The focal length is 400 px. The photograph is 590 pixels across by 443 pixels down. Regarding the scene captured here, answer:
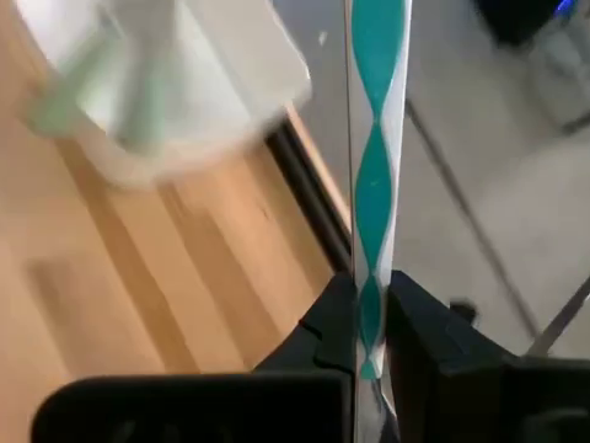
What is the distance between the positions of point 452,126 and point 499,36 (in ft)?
3.026

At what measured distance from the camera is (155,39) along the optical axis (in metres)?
0.280

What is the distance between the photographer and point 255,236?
30.6 centimetres

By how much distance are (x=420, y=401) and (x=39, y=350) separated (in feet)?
0.770

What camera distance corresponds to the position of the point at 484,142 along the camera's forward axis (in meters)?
2.011

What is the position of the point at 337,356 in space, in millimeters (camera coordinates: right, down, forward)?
(7, 21, 61)

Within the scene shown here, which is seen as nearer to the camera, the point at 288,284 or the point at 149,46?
the point at 149,46

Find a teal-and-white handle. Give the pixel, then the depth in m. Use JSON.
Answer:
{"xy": [374, 172], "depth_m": 0.083}

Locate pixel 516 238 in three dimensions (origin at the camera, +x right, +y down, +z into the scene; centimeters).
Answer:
(110.3, 8.3, 188.1)

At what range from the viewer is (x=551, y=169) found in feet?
7.308

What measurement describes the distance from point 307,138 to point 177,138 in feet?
0.496

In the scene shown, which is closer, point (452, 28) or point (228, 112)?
point (228, 112)

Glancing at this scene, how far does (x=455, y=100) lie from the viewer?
2008 mm

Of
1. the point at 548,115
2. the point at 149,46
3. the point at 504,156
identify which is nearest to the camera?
the point at 149,46

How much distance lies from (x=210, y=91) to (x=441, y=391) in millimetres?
308

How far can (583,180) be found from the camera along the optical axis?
2361 mm

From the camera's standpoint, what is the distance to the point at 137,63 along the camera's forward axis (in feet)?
0.813

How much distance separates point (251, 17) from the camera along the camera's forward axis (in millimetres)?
284
